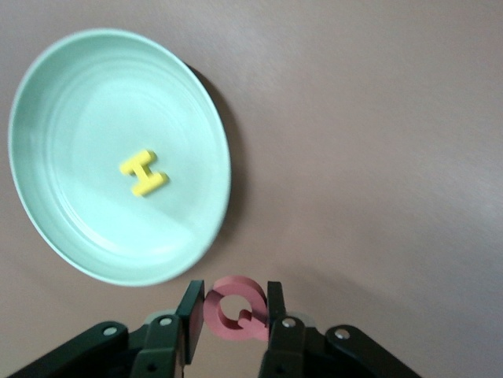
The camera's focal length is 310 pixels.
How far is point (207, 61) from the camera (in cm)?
23.1
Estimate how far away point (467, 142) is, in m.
0.201
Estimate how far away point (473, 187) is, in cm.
20.5
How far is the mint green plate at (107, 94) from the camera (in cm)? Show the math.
Actual size ≈ 19.7 cm
Edges: (61, 40), (177, 274)
Size in the image = √((177 − 61)² + (274 − 40)²) = 261 px
Depth = focal length × actual size ÷ size in the image = 310 × 19.7 ÷ 261 = 23.4 cm
